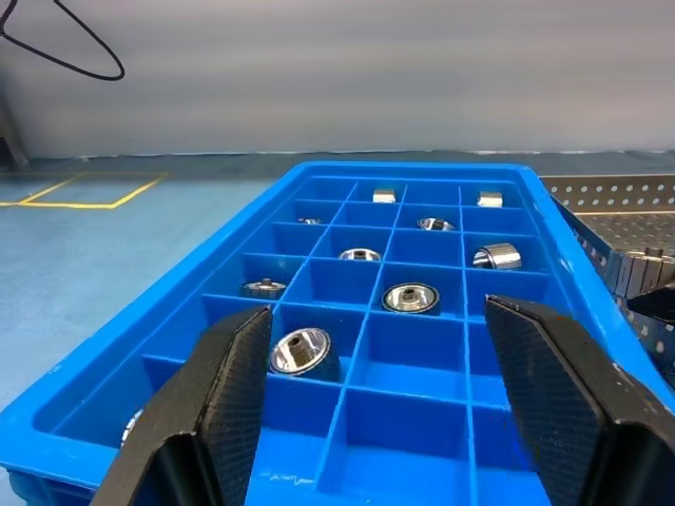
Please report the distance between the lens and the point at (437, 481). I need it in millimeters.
Maybe 176 mm.
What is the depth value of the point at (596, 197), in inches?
17.5 in from the camera.
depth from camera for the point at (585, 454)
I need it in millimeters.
About 63 mm from the camera.
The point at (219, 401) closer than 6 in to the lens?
Yes.
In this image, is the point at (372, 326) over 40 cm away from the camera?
No.
